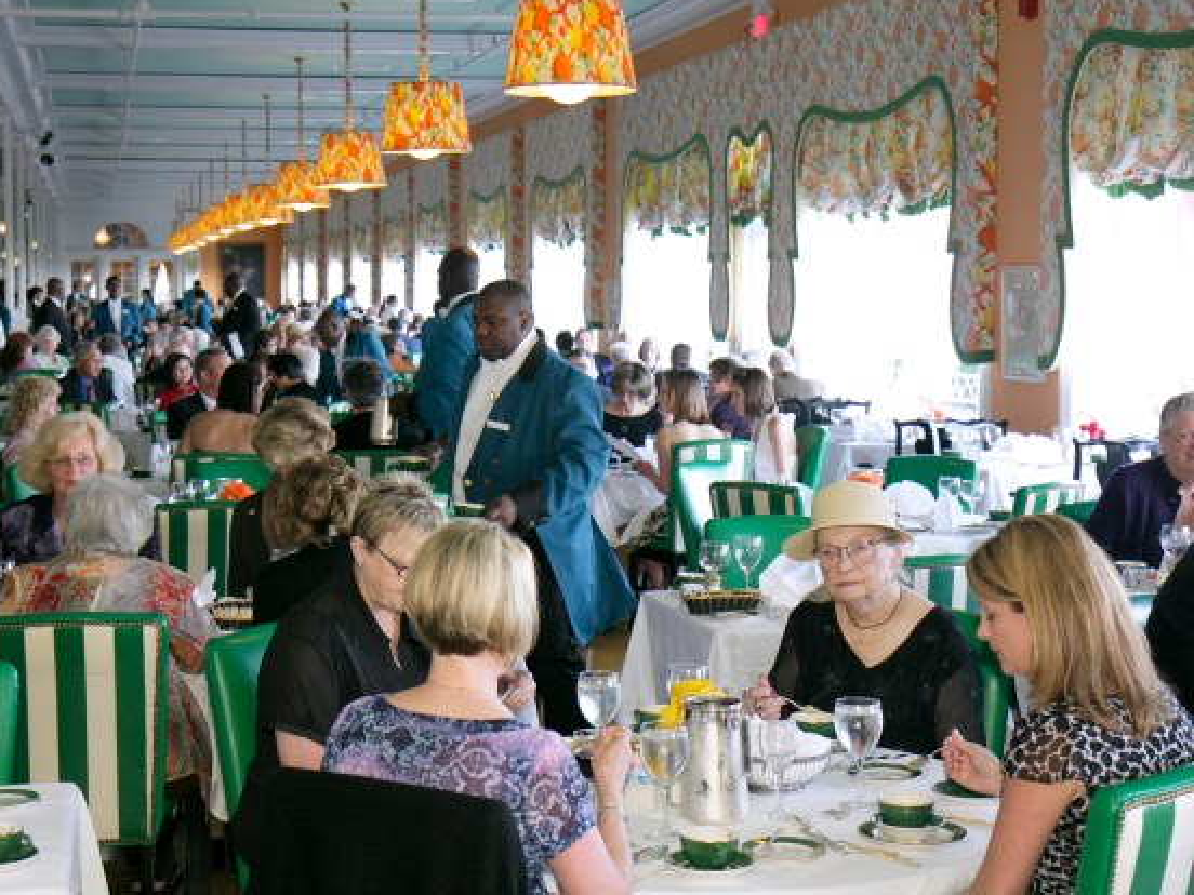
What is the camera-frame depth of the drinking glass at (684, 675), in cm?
367.8
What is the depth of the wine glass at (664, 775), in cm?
306.8
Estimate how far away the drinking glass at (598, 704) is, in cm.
338.7
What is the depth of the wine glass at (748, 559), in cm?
556.6
